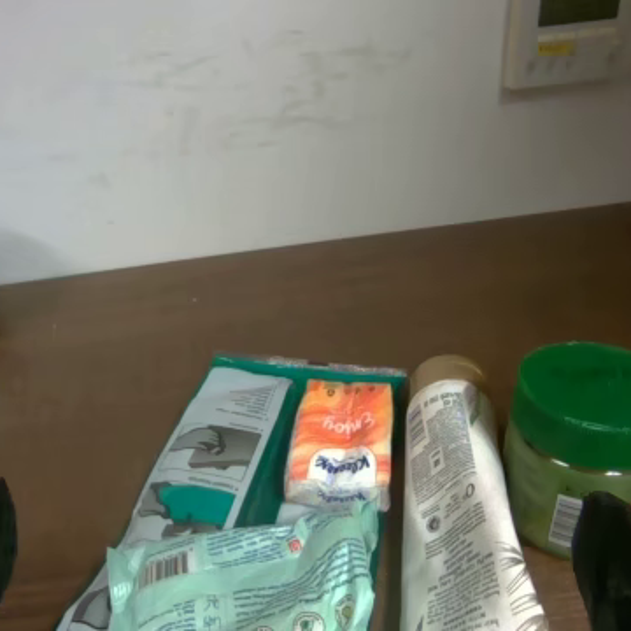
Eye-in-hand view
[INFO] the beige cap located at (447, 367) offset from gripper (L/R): right 9.6 centimetres
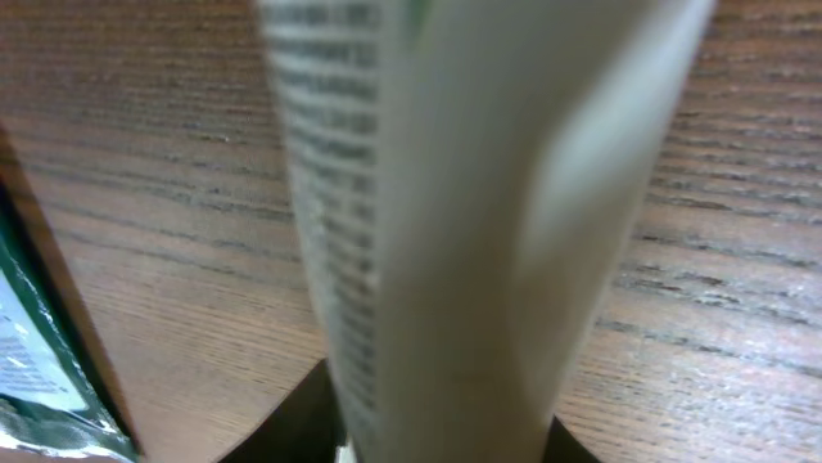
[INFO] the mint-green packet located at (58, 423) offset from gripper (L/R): left 14.6 centimetres
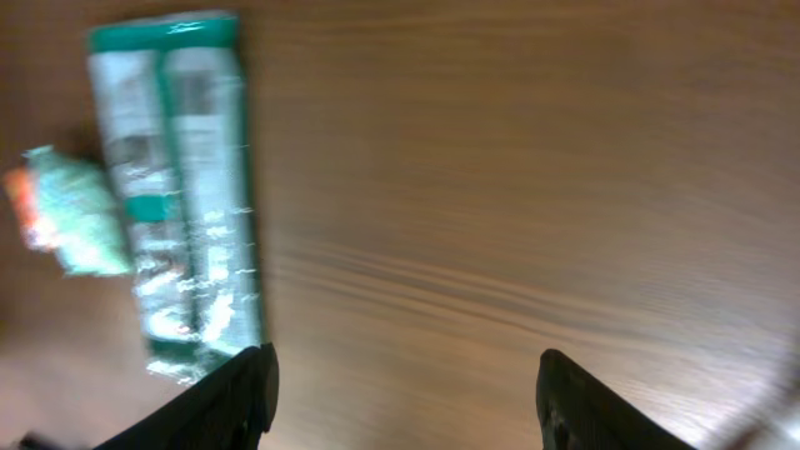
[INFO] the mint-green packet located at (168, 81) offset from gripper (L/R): left 17.0 centimetres
